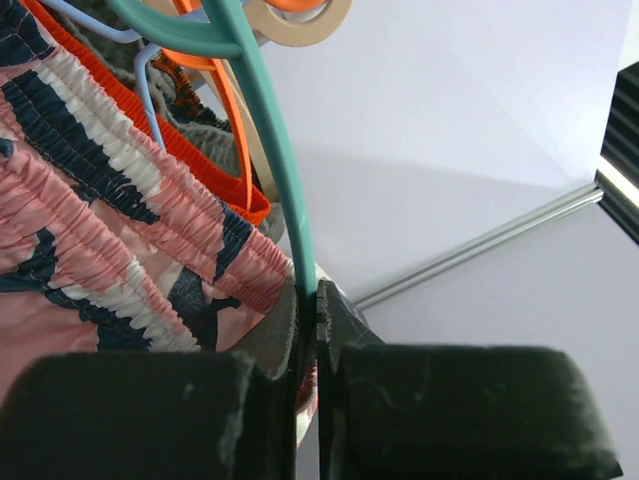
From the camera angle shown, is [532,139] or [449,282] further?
[449,282]

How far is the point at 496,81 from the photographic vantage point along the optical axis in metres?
0.57

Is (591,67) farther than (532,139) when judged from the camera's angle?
No

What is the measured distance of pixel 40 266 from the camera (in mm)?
132

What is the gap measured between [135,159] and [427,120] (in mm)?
527

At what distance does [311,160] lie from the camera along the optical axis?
22.85 inches

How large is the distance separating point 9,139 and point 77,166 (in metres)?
0.02

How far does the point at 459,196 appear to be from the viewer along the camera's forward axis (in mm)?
750

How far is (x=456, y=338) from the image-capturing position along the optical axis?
0.85 metres

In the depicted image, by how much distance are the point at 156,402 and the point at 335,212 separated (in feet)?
2.15

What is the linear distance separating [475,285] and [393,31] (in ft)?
1.96

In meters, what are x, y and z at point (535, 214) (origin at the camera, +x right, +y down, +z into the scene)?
(0.477, -0.061, 0.862)

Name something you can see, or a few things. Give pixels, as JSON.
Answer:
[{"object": "hanger", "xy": [280, 170]}]

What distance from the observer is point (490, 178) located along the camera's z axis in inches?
28.87

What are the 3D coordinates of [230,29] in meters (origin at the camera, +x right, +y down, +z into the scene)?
(-0.021, -0.048, 0.088)

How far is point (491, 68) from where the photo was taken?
1.794 ft

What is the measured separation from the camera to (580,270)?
2.669 ft
